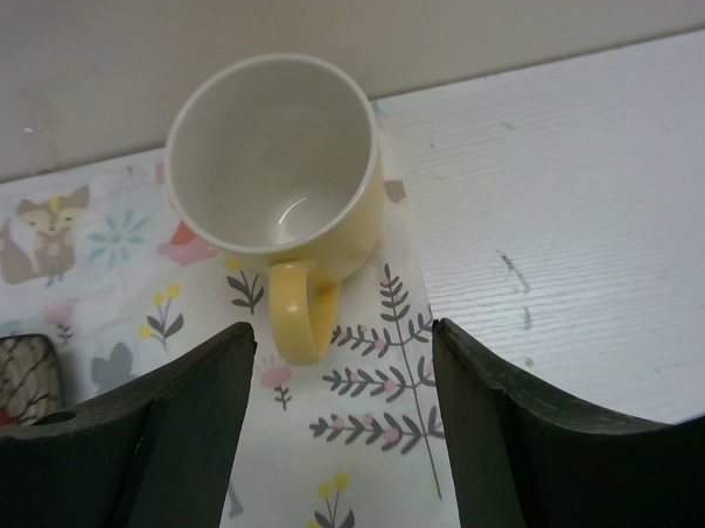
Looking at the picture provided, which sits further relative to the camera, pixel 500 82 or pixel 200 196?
pixel 500 82

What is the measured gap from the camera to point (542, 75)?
0.28m

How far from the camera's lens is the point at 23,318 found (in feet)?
0.89

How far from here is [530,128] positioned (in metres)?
0.27

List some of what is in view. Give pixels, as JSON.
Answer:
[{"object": "yellow mug", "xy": [274, 163]}]

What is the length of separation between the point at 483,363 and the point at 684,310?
0.19 meters

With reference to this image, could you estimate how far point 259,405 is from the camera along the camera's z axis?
0.24 m

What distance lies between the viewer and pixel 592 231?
24.7 centimetres

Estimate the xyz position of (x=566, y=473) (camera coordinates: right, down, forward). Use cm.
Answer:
(2.6, 2.6, 5.5)

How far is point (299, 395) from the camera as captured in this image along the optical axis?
240 millimetres

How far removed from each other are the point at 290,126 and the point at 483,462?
0.16 metres

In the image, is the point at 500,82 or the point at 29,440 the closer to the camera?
the point at 29,440

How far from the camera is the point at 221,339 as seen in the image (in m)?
0.12

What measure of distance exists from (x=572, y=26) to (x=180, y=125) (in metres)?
0.22

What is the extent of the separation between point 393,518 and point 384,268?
126mm

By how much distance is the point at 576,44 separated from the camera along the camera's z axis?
271 millimetres

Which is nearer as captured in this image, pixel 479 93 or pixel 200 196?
pixel 200 196

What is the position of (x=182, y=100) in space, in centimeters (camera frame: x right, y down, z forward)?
(-9.6, -9.2, 26.2)
